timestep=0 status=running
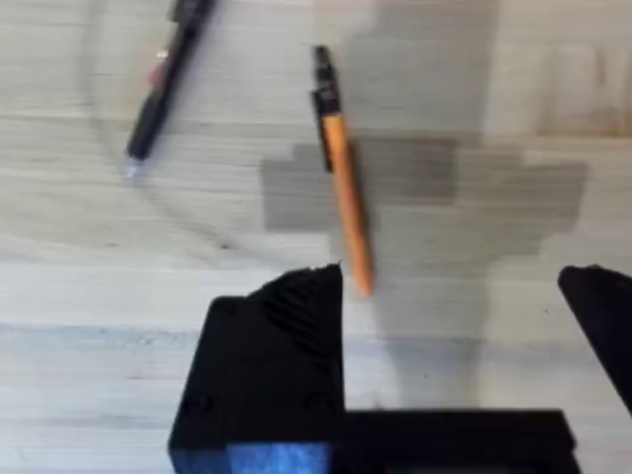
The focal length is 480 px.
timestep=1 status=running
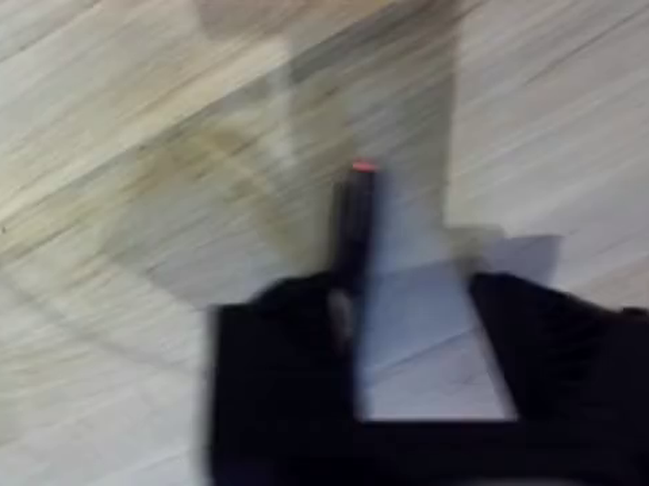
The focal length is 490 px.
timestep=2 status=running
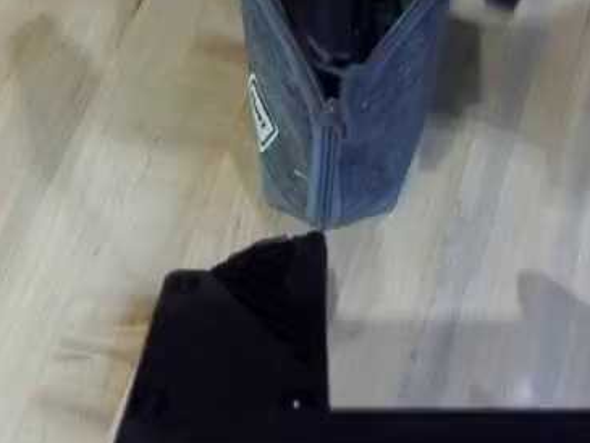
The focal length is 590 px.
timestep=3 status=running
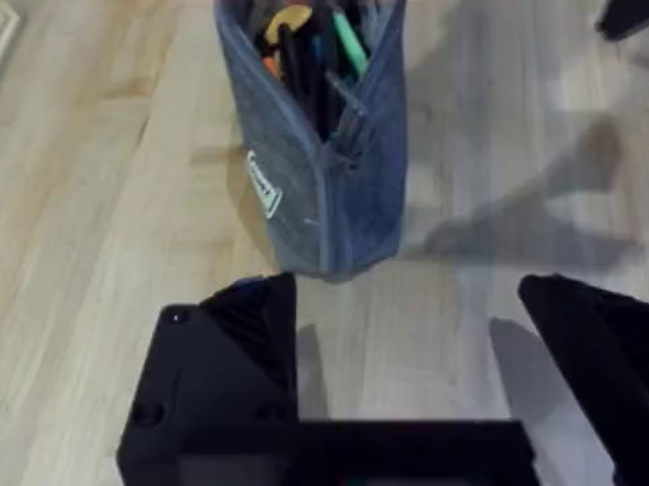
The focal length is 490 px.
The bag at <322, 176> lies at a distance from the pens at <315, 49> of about 13.8 cm.
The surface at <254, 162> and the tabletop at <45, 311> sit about 16.9 cm from each other.
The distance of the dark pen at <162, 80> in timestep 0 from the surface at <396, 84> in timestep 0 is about 11.9 cm.
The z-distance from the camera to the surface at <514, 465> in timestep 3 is 9.8 cm.
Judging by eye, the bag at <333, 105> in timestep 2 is 25.1 cm from the camera.
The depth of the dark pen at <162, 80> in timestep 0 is 24.7 cm.
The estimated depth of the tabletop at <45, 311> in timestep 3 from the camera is 30.8 cm.
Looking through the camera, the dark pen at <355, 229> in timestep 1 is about 19.0 cm away.
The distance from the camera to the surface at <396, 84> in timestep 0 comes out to 24.9 cm.
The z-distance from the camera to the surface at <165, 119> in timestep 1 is 17.3 cm.
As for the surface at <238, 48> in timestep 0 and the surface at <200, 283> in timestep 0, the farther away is the surface at <200, 283> in timestep 0.
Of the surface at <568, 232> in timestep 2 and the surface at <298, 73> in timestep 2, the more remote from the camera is the surface at <568, 232> in timestep 2.
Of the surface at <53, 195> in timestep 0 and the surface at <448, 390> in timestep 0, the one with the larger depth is the surface at <448, 390> in timestep 0.
